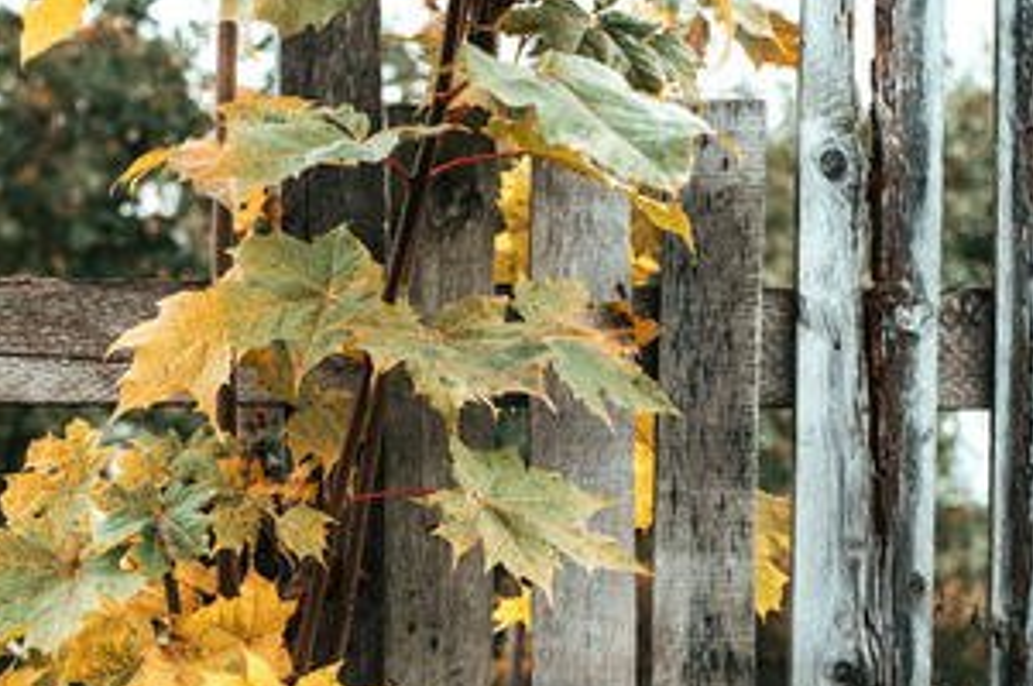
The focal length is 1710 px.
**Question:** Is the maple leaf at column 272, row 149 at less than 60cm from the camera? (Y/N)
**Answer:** N

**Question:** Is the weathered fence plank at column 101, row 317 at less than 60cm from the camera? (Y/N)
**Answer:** N

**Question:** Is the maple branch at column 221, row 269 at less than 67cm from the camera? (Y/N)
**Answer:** N

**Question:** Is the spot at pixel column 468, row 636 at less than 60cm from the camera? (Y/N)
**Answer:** N

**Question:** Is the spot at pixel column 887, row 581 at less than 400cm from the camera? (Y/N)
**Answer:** Y

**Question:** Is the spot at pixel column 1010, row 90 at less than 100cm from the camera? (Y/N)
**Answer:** N

